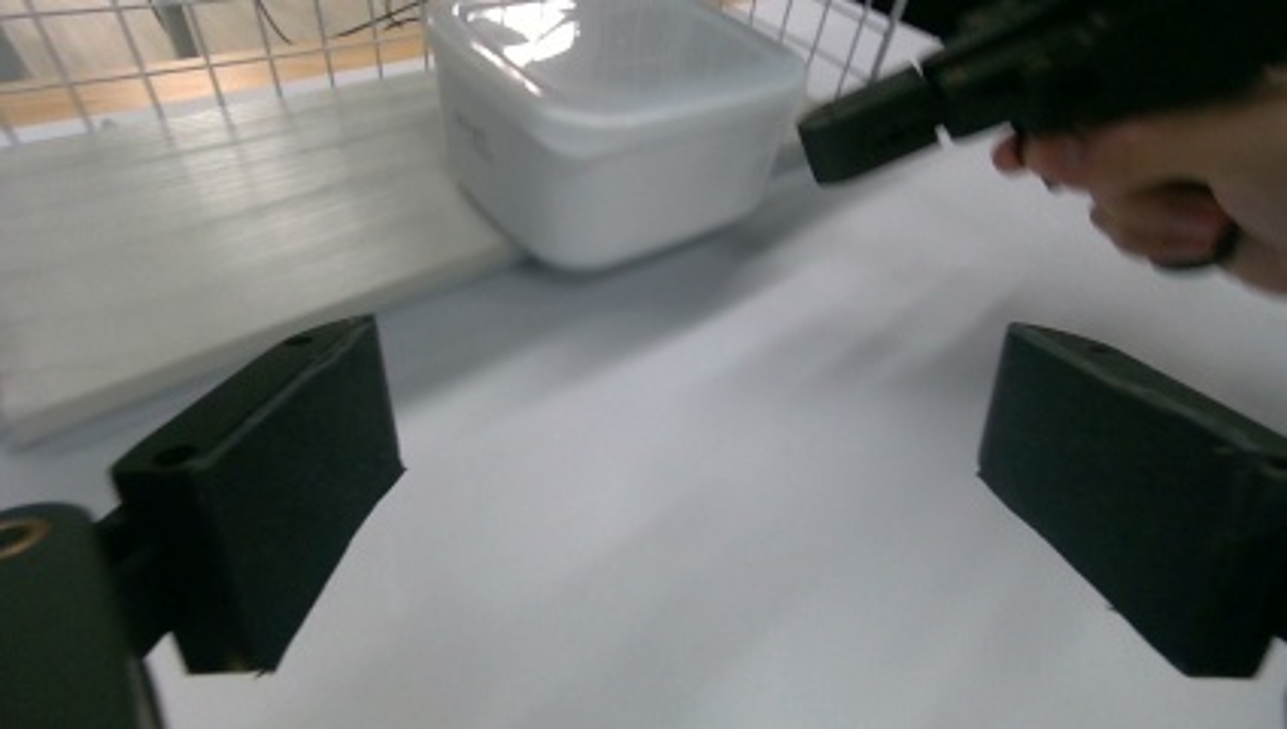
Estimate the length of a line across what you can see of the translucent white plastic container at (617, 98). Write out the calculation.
Physical size ~ 12.9 cm
Edges: (447, 135), (784, 135)
Size in the image = 784 - 447 = 337 px
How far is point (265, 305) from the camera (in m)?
0.217
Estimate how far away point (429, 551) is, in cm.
18.1
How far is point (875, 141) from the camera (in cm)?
21.1
